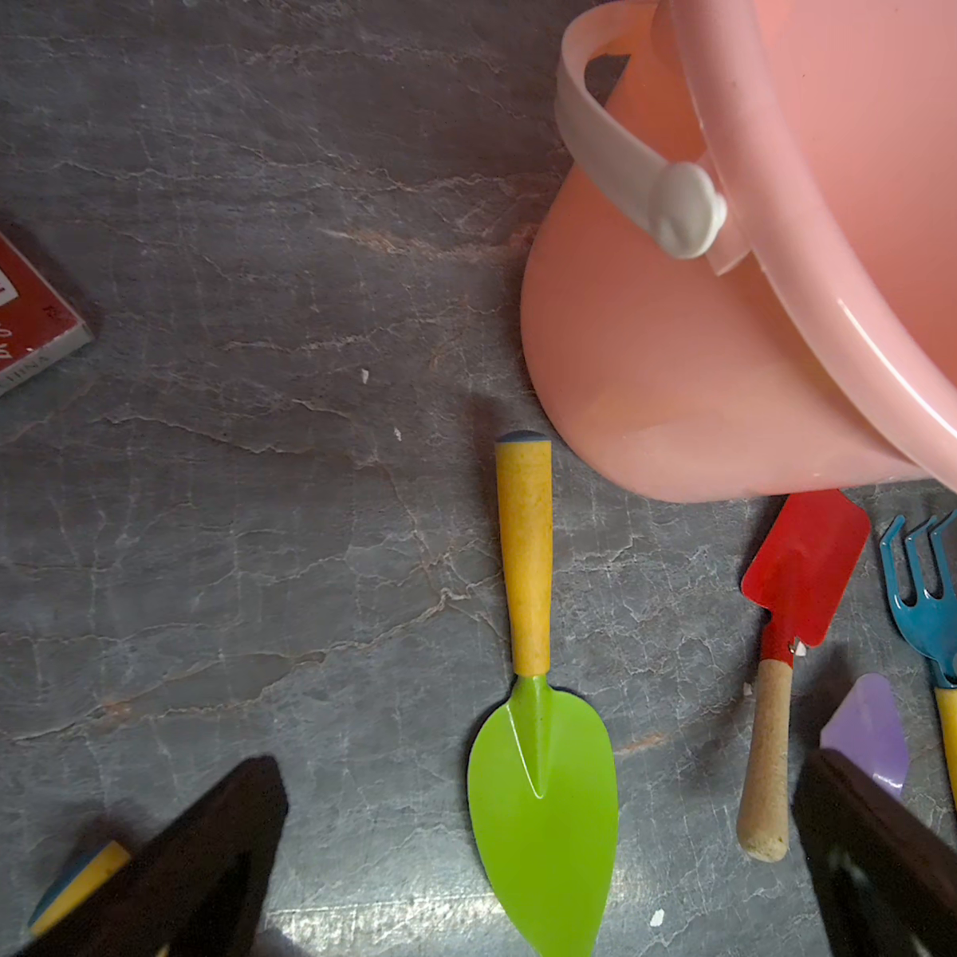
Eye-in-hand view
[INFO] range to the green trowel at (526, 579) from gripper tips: 14.2 cm
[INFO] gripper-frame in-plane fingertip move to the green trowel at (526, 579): left by 0.6 cm; down by 5.7 cm
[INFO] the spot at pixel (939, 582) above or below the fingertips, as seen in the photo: above
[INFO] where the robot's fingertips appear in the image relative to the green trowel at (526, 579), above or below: below
